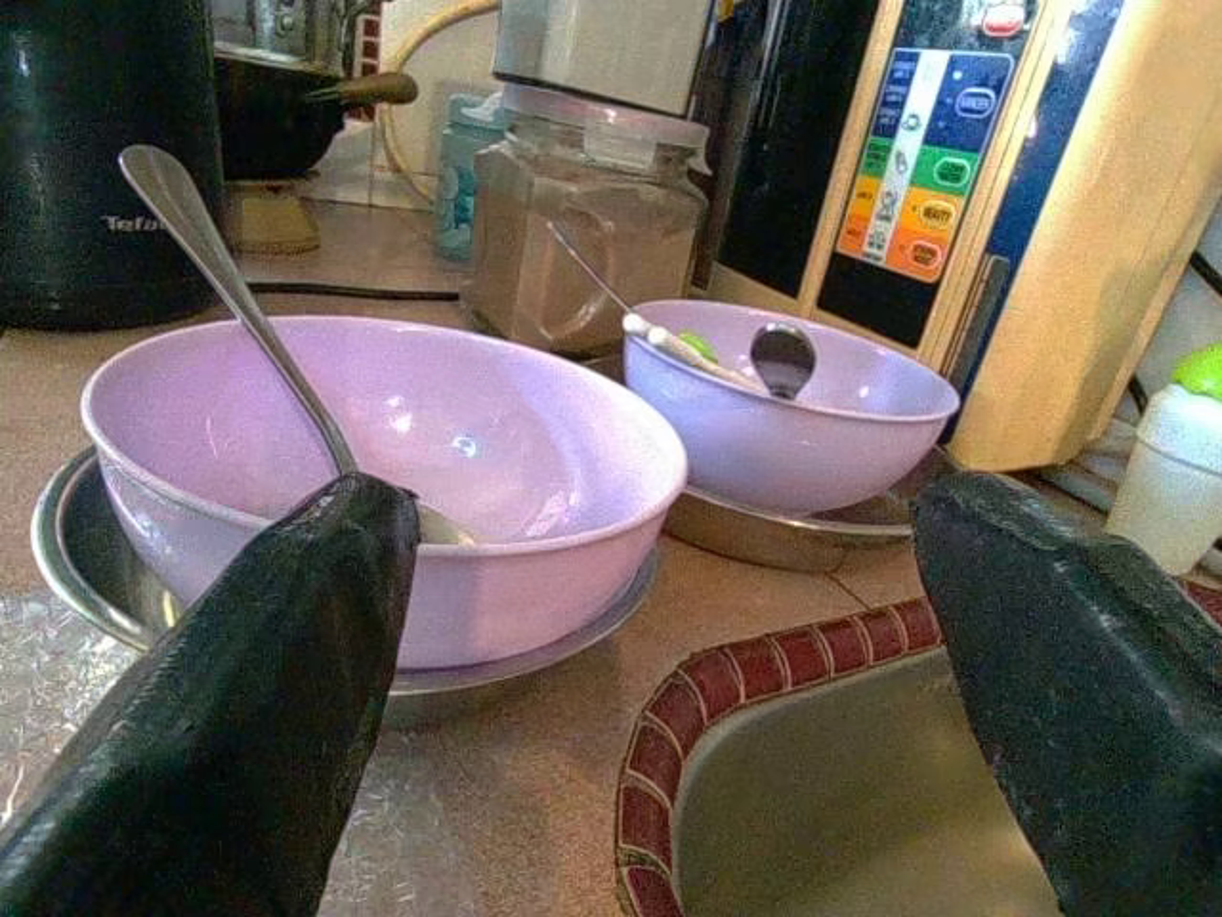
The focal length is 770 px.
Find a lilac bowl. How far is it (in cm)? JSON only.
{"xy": [825, 449], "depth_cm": 27.0}
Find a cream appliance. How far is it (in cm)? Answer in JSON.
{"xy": [995, 209], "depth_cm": 32.8}
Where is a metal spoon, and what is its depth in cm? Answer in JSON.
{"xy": [783, 352], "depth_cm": 23.6}
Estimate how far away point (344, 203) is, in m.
0.765
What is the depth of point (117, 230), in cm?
35.2
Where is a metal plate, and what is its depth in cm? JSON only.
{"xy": [86, 558], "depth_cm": 17.2}
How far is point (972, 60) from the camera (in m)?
0.333
